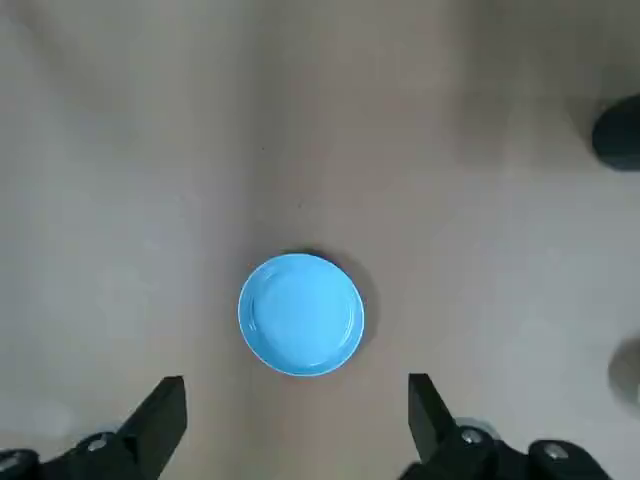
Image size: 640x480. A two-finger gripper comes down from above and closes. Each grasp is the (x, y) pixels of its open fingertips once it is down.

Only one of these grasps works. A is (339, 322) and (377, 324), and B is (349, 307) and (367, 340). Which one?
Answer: A

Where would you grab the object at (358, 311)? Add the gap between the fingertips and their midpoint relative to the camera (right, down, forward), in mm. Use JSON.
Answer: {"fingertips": [[234, 316], [261, 314]], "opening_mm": 47, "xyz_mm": [-119, 119, 629]}

